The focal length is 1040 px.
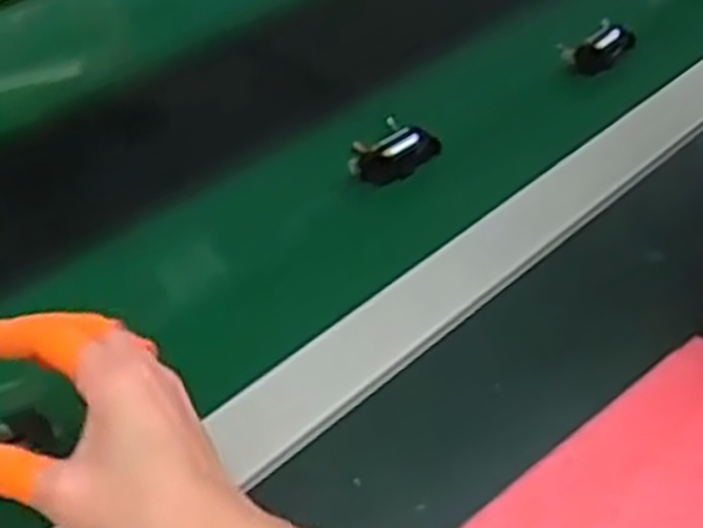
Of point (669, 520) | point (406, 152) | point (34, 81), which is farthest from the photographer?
point (34, 81)

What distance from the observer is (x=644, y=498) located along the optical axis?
45.8 centimetres

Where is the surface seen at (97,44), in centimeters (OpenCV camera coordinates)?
(-18.8, -16.2, 77.0)

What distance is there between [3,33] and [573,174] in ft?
1.372

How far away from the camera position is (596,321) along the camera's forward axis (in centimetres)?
55.8

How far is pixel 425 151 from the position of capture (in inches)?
25.33

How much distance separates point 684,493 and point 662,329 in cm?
10.7

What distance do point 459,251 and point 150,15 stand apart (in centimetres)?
37.1

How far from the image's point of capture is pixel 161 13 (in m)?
0.799

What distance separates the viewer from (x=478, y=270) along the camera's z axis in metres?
0.545

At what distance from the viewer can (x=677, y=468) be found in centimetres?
47.1

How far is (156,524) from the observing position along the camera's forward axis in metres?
0.359

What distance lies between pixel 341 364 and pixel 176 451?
14.4 centimetres

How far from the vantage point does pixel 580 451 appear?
1.548ft

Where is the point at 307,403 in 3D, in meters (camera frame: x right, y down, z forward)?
(-0.020, 0.065, 0.481)

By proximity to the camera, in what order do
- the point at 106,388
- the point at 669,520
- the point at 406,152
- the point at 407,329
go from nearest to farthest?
the point at 106,388 < the point at 669,520 < the point at 407,329 < the point at 406,152

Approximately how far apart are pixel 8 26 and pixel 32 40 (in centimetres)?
1.9

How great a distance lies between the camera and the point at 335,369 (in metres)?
0.496

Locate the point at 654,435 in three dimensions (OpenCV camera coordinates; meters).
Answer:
(0.138, 0.078, 0.481)

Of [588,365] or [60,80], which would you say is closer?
[588,365]

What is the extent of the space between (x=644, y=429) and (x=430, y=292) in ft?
0.401

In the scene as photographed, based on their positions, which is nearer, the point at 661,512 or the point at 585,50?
the point at 661,512

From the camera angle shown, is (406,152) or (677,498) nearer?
(677,498)
